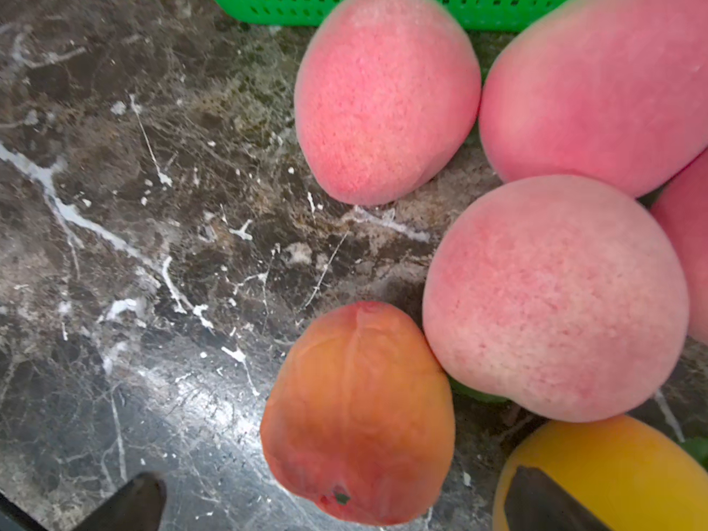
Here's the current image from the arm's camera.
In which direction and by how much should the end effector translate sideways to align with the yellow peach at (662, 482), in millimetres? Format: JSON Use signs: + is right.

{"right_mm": 92}

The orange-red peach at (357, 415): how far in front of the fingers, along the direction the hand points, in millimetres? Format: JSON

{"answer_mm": 21}

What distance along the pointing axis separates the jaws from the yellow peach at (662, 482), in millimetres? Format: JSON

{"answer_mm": 7}

